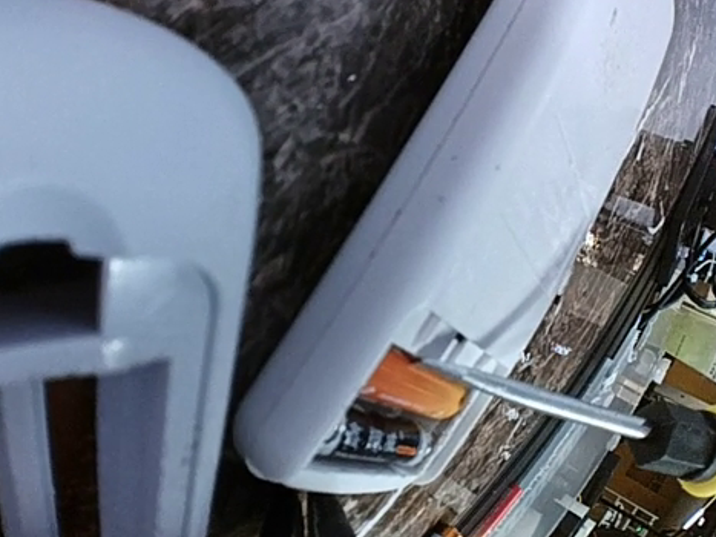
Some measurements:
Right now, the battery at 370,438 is 25 mm from the gripper tips.
